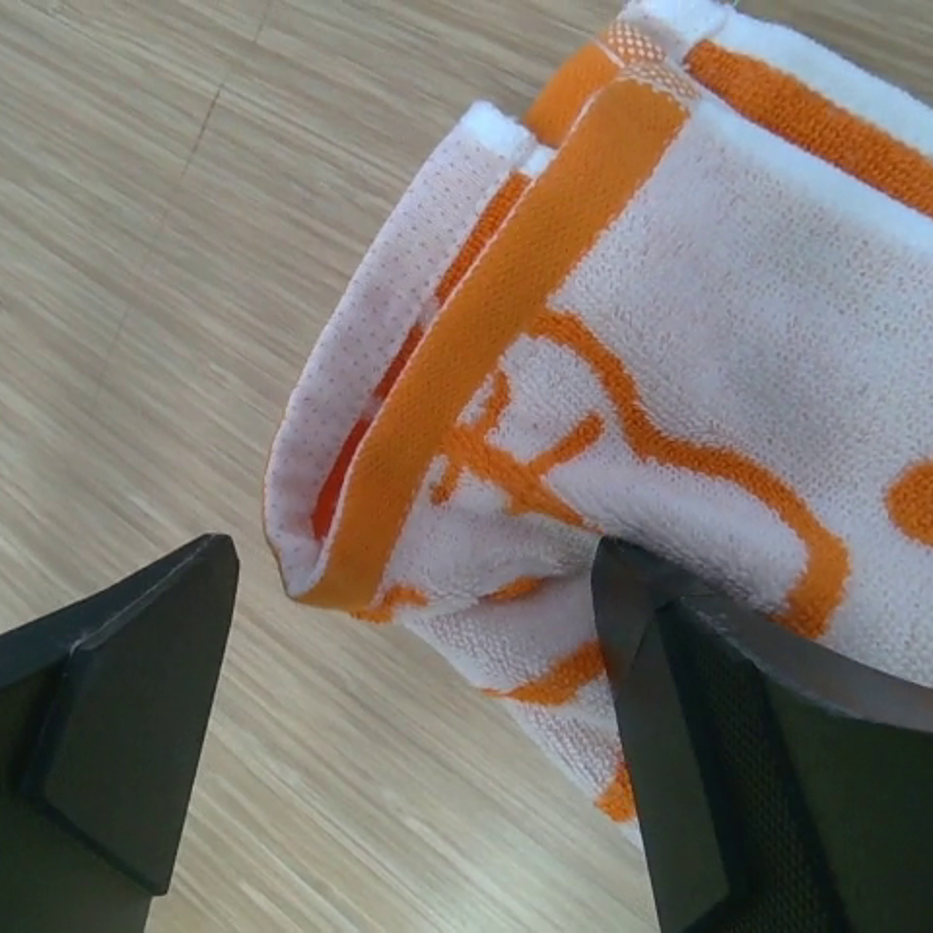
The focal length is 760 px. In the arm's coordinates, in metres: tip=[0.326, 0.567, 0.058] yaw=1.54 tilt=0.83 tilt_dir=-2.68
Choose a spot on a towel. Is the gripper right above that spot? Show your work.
Towel: pixel (704, 311)
Going straight down, the gripper lands at: (424, 549)
Gap right in the image: about 0.050 m
Gap up in the image: about 0.048 m
Image right, in the arm's axes = (cos(yaw), sin(yaw)) = (cos(1.54), sin(1.54)) = (0.031, 1.000)
Image up, in the arm's axes = (-sin(yaw), cos(yaw)) = (-1.000, 0.031)
Move = gap right * image right + gap up * image up = 0.050 * (0.031, 1.000) + 0.048 * (-1.000, 0.031) = (-0.046, 0.051) m
New position = tip + move = (0.326, 0.567) + (-0.046, 0.051) = (0.280, 0.618) m
Length of the move = sqrt((-0.046)^2 + 0.051^2) = 0.069 m
Lined up (within 0.02 m)? 0.069 >= 0.02, so no
